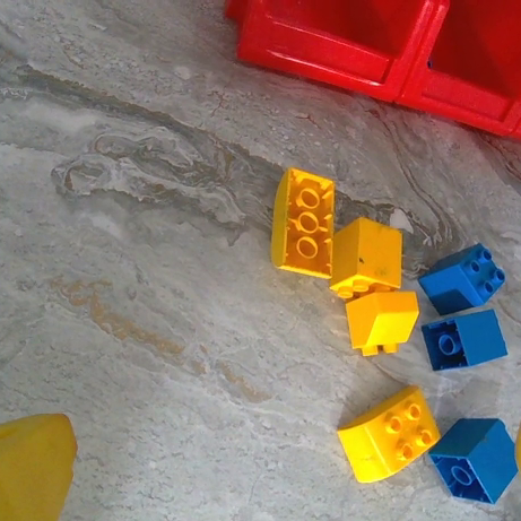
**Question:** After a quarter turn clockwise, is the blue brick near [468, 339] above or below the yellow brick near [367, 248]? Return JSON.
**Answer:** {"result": "below"}

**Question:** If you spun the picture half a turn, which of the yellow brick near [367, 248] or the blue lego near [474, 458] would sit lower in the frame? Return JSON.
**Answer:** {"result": "the yellow brick"}

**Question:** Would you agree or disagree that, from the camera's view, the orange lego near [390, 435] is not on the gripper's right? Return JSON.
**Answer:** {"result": "disagree"}

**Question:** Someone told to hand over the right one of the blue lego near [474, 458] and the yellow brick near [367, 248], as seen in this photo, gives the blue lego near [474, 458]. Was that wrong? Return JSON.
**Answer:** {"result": "no"}

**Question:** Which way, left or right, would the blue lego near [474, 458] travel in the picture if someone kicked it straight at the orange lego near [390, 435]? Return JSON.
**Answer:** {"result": "left"}

